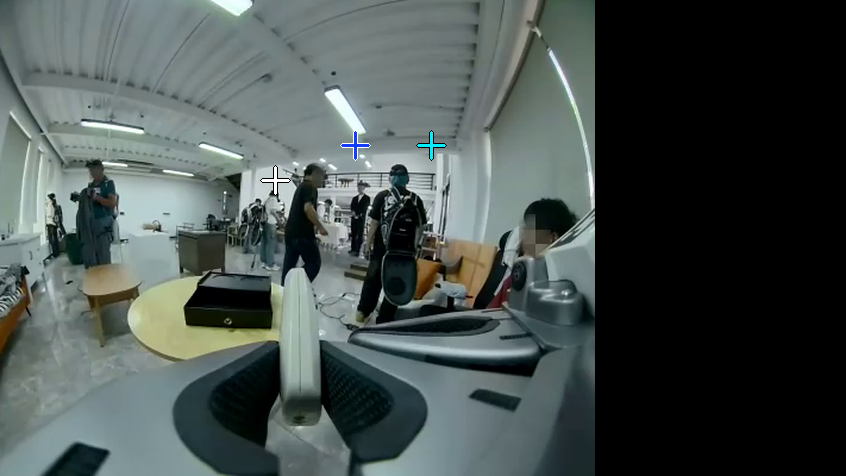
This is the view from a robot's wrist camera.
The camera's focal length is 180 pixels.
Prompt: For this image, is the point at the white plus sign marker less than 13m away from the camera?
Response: yes

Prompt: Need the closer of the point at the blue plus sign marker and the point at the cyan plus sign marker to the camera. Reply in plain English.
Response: The point at the cyan plus sign marker is closest.

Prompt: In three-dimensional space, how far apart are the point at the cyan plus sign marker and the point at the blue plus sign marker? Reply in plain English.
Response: Straight line: 1.72m.

